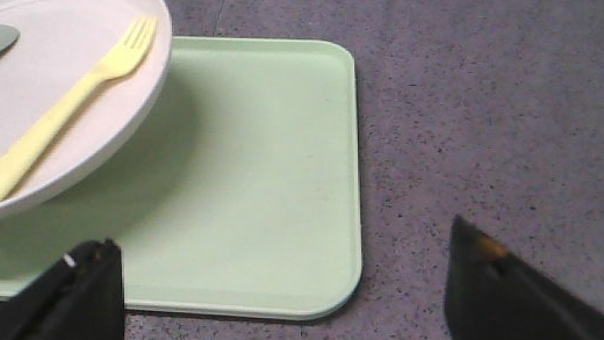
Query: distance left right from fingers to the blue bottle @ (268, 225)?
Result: I can't find the blue bottle in this picture.
Query: What's the left-right separation from the fingertips to the fork @ (65, 115)?
Result: Measured left/right from the fingertips, the fork @ (65, 115) sits 0.14 m to the left.
